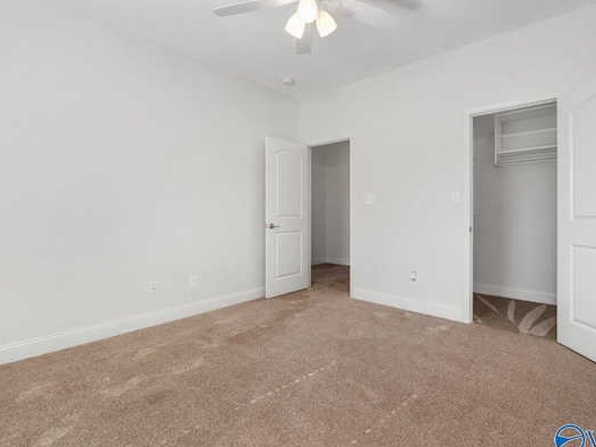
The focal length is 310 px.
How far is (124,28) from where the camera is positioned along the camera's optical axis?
2787 mm

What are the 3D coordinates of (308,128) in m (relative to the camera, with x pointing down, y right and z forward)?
(-1.33, 0.15, 4.31)

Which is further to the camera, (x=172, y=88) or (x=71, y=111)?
(x=172, y=88)

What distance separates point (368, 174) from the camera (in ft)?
12.1

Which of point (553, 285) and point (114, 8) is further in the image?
point (553, 285)

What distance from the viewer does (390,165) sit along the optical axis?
347 cm

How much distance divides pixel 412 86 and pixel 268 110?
69.5 inches

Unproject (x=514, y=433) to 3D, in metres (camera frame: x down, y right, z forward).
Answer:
(0.98, 1.01, 1.40)

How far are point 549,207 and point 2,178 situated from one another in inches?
199

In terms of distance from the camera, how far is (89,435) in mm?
1490

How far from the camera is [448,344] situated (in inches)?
94.7

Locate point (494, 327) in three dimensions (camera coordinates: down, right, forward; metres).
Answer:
(0.95, 1.80, 2.74)

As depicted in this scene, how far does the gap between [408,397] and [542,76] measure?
9.15 feet

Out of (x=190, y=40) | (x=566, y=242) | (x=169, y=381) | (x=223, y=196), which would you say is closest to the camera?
(x=169, y=381)

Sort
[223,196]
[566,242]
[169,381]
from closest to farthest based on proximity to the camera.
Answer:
1. [169,381]
2. [566,242]
3. [223,196]

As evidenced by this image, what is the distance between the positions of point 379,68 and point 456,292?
8.29 feet

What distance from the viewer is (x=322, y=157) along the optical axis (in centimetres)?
669

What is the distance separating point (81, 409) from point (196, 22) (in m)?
2.88

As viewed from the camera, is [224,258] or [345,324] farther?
[224,258]

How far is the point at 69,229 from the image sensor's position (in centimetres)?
252

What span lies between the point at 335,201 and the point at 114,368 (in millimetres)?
5146

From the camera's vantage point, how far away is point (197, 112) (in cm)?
331

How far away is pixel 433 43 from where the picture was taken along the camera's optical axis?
289 centimetres
